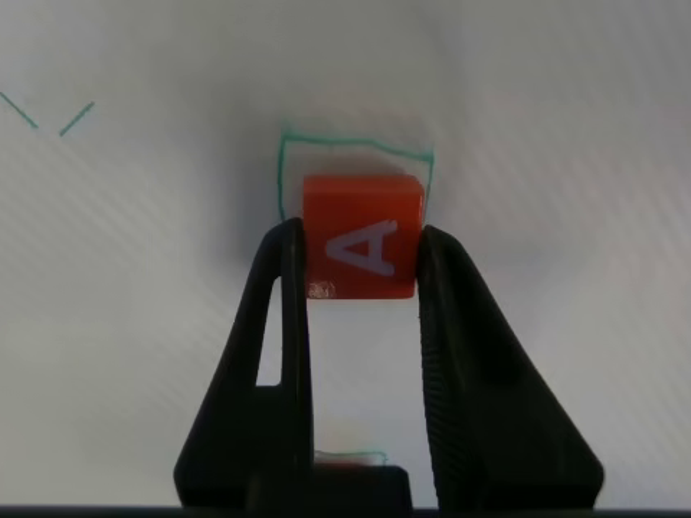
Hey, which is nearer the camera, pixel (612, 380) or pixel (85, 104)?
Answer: Pixel (85, 104)
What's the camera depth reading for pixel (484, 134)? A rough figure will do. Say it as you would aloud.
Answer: Five inches
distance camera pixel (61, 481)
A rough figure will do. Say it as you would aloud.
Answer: Seven inches
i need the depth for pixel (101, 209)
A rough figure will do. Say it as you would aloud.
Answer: Five inches
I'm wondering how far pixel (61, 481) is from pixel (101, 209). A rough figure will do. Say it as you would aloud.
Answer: Five inches
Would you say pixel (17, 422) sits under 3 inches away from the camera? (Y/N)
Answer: N
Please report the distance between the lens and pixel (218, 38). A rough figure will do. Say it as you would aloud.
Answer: Four inches
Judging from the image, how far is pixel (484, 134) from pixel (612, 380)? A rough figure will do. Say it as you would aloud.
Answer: Four inches
